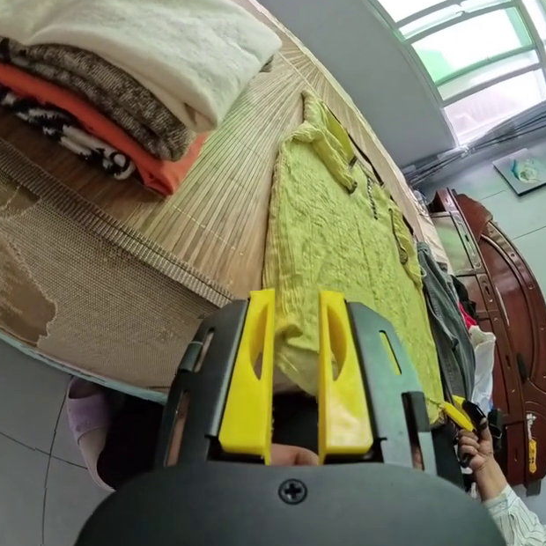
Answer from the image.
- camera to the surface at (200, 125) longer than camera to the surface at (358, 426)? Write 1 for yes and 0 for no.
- 1
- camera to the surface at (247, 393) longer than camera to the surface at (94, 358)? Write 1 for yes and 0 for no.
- 0
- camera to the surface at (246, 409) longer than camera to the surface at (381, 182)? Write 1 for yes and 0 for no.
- 0
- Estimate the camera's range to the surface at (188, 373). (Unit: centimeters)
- Its depth is about 7.8 cm.
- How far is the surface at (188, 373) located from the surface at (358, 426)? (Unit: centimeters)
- About 5.8 cm, straight-line.
